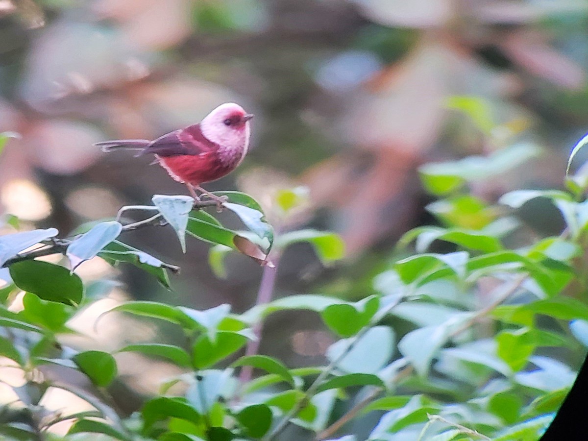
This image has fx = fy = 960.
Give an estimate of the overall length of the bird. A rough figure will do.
113 mm
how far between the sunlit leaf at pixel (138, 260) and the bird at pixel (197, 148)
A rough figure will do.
118 mm
